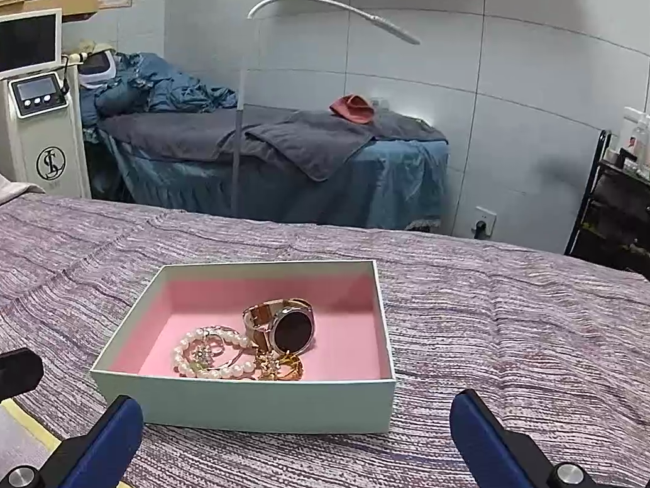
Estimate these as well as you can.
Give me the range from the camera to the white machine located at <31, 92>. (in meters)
1.094 meters
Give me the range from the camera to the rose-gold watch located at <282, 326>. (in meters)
0.296 meters
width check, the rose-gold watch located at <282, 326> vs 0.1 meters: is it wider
nope
